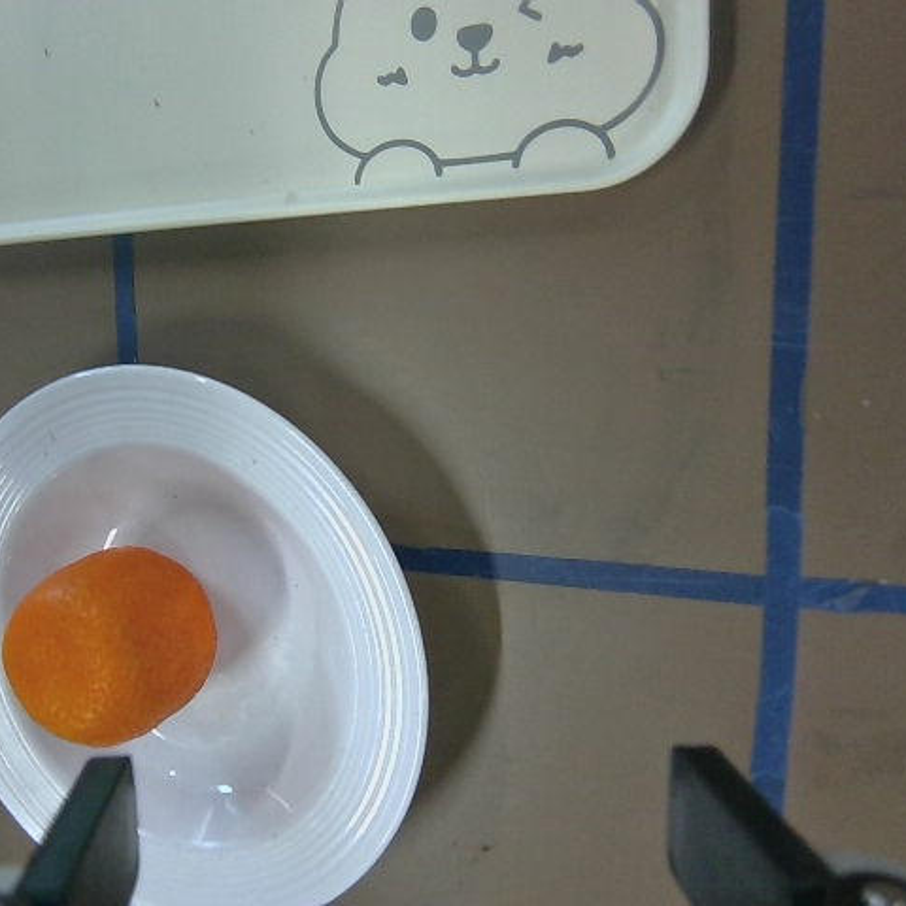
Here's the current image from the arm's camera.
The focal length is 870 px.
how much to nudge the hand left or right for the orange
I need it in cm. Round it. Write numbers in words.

nine centimetres left

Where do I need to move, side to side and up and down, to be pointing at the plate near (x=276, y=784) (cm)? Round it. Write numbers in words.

four centimetres left, then nine centimetres down

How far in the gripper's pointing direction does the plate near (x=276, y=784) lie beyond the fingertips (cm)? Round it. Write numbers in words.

eighteen centimetres

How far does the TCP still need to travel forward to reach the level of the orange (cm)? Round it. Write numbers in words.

fourteen centimetres

